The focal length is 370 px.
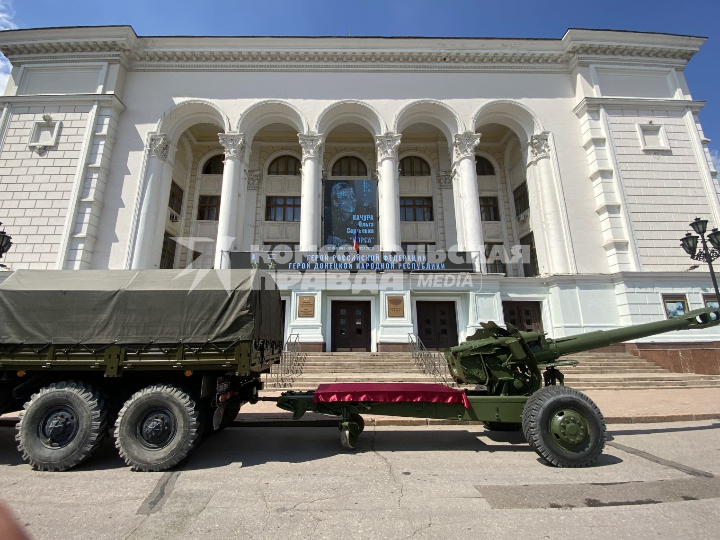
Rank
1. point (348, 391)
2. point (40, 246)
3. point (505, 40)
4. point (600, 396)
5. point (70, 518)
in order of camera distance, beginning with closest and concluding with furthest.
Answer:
1. point (70, 518)
2. point (348, 391)
3. point (600, 396)
4. point (40, 246)
5. point (505, 40)

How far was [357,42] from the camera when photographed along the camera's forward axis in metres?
20.8

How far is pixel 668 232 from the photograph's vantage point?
59.7 feet

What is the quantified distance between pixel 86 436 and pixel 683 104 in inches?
1109

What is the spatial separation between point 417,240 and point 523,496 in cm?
1950

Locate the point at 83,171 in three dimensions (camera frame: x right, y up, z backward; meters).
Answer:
(-13.77, 4.91, -17.95)

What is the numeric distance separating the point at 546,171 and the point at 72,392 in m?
21.6

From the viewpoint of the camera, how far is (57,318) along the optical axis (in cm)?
552

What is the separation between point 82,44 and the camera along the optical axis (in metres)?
19.7

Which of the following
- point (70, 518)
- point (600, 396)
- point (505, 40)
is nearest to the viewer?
point (70, 518)

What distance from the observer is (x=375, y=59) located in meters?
20.9

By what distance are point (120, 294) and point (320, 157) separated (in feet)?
52.2

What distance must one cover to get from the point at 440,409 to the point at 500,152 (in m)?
23.2

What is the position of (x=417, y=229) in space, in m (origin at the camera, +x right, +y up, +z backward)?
(3.56, 2.52, -23.33)

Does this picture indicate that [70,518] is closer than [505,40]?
Yes

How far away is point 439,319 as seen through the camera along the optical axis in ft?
60.3

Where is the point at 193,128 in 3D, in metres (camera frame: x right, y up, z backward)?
(-10.65, 9.07, -23.28)

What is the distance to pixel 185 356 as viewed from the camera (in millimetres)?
5438

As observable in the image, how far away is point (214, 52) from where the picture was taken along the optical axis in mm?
20326

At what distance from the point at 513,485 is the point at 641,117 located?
22914 mm

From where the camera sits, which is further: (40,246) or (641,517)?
(40,246)

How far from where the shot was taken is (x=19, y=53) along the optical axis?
775 inches

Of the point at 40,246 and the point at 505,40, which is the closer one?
the point at 40,246
